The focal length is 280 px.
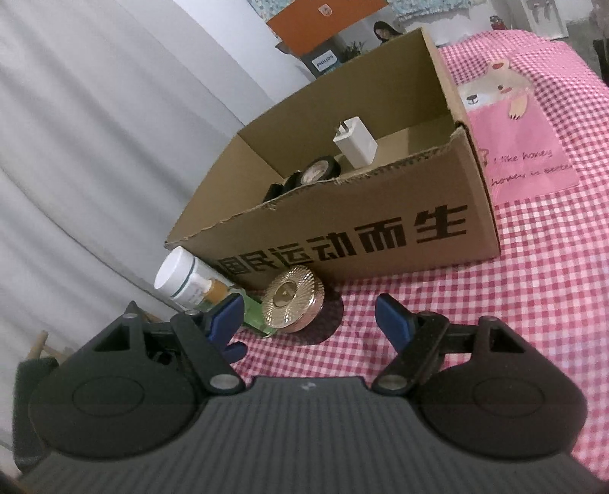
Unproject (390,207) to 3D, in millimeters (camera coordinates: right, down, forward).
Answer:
(44, -15, 152)

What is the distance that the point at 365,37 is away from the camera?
2.986 feet

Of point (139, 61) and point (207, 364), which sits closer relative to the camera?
point (207, 364)

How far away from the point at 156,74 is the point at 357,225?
1.513m

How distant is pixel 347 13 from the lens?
0.833 m

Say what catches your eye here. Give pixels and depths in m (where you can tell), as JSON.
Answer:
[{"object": "pink-and-white checked cloth", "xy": [552, 304]}, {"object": "white plug-in charger block", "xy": [356, 143], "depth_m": 0.312}]

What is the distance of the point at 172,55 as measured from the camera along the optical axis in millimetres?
1197

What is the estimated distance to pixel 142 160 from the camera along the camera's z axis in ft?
3.706

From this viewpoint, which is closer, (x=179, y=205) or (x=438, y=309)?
(x=438, y=309)

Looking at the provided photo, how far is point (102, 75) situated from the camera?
928mm

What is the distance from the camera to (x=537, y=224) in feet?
0.518

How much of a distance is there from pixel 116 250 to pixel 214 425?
49.28 inches

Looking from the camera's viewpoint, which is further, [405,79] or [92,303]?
[92,303]

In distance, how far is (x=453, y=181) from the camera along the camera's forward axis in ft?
0.408

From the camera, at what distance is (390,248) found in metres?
0.186

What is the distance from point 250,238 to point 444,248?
14.2 cm

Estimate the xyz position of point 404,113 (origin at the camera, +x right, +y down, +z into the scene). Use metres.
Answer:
(0.114, -0.147, 0.309)

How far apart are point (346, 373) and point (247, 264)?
13.5 centimetres
